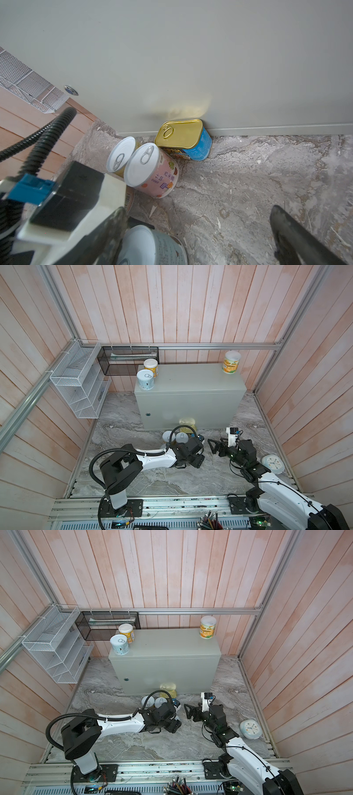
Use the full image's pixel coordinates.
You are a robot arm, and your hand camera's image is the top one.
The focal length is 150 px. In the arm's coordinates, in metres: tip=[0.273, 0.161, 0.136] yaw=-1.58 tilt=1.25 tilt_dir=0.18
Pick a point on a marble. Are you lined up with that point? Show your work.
Marble: pixel (293, 172)
Spot straight below the gripper: (246, 241)
Offset right in the picture ≈ 0.077 m
Offset up in the picture ≈ 0.064 m
Picture right, in the arm's axes = (cos(yaw), sin(yaw)) = (cos(-1.58), sin(-1.58)) = (-0.009, -1.000)
Picture up, in the arm's axes = (-sin(yaw), cos(yaw)) = (1.000, -0.009)
Move = offset right * picture right + offset up * picture up = 0.077 * (-0.009, -1.000) + 0.064 * (1.000, -0.009) = (0.063, -0.078) m
Goal = tip + move = (0.273, 0.161) + (0.063, -0.078) = (0.336, 0.083) m
Distance to move = sqrt(0.063^2 + (-0.078)^2) = 0.100 m
Lined up (within 0.02 m)? 0.100 >= 0.02, so no
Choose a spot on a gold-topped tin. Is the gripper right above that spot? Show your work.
Gold-topped tin: pixel (183, 137)
Spot straight below the gripper: (246, 241)
Offset right in the picture ≈ -0.063 m
Offset up in the picture ≈ 0.136 m
Picture right, in the arm's axes = (cos(yaw), sin(yaw)) = (cos(-1.58), sin(-1.58)) = (-0.009, -1.000)
Picture up, in the arm's axes = (-sin(yaw), cos(yaw)) = (1.000, -0.009)
Move = offset right * picture right + offset up * picture up = -0.063 * (-0.009, -1.000) + 0.136 * (1.000, -0.009) = (0.137, 0.062) m
Goal = tip + move = (0.273, 0.161) + (0.137, 0.062) = (0.410, 0.223) m
Distance to move = sqrt(0.137^2 + 0.062^2) = 0.150 m
Lined up (within 0.02 m)? 0.150 >= 0.02, so no
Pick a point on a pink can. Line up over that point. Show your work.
Pink can: pixel (151, 172)
Spot straight below the gripper: (246, 241)
Offset right in the picture ≈ -0.110 m
Offset up in the picture ≈ 0.082 m
Picture right, in the arm's axes = (cos(yaw), sin(yaw)) = (cos(-1.58), sin(-1.58)) = (-0.009, -1.000)
Picture up, in the arm's axes = (-sin(yaw), cos(yaw)) = (1.000, -0.009)
Move = offset right * picture right + offset up * picture up = -0.110 * (-0.009, -1.000) + 0.082 * (1.000, -0.009) = (0.083, 0.109) m
Goal = tip + move = (0.273, 0.161) + (0.083, 0.109) = (0.356, 0.270) m
Distance to move = sqrt(0.083^2 + 0.109^2) = 0.137 m
Lined up to begin with (within 0.02 m)? 0.137 >= 0.02, so no
